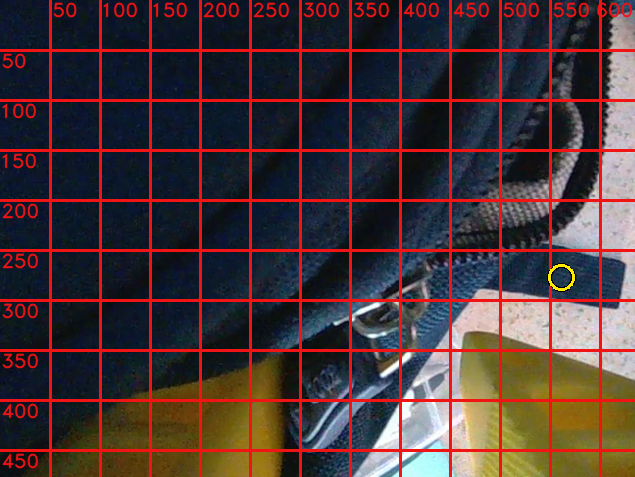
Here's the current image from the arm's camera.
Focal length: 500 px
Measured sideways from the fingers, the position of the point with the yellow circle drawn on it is 9.0 centimeters right.
